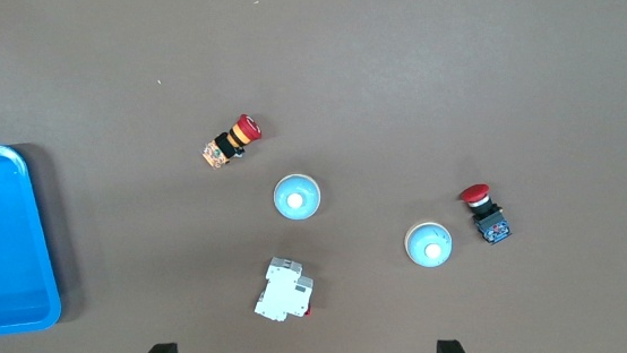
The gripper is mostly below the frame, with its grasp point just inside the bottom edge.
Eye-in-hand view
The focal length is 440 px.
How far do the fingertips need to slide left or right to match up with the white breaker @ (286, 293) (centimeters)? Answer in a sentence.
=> Seen from the wrist camera, the white breaker @ (286, 293) is offset from the fingertips by 5.3 cm left.
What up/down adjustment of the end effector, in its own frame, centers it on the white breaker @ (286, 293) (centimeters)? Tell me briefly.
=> Move 13.1 cm down.
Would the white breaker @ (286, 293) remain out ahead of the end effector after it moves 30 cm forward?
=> yes
